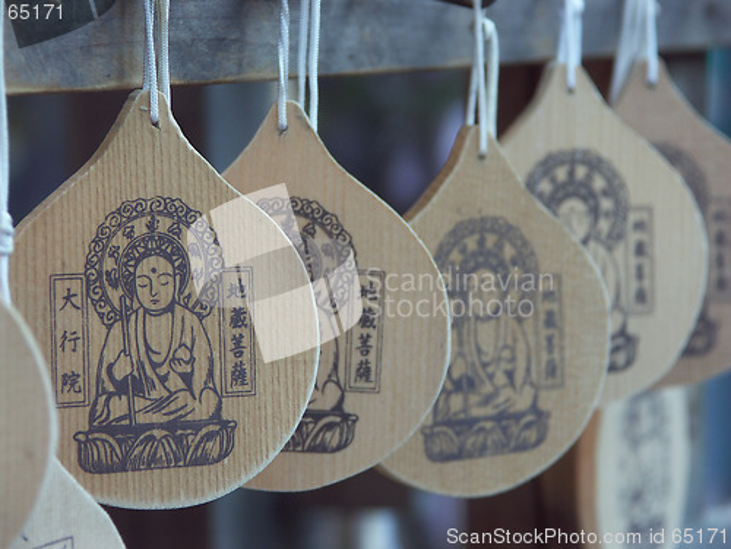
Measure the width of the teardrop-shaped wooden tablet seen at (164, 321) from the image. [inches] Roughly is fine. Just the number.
3
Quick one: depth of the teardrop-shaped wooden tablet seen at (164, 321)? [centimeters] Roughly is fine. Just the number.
35
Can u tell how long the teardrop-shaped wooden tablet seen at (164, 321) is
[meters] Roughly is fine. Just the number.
0.11
